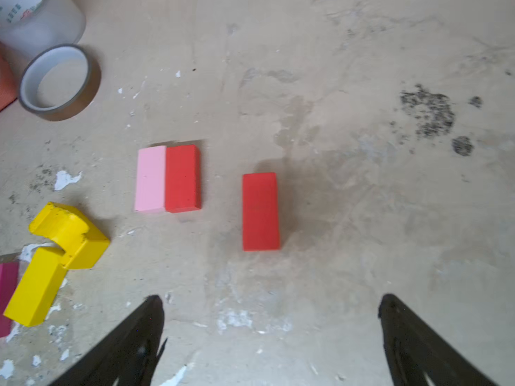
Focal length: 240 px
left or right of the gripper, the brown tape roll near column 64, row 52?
left
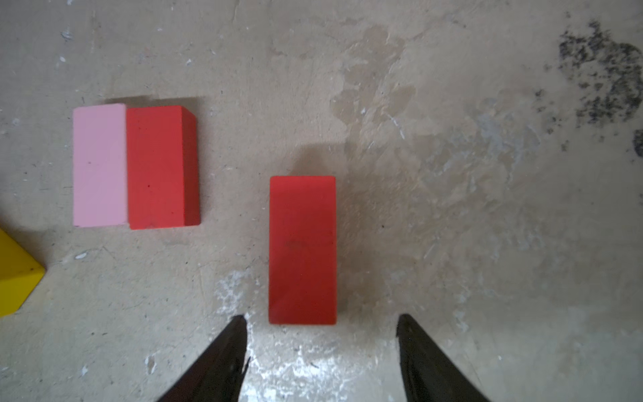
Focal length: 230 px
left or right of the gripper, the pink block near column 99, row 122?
left
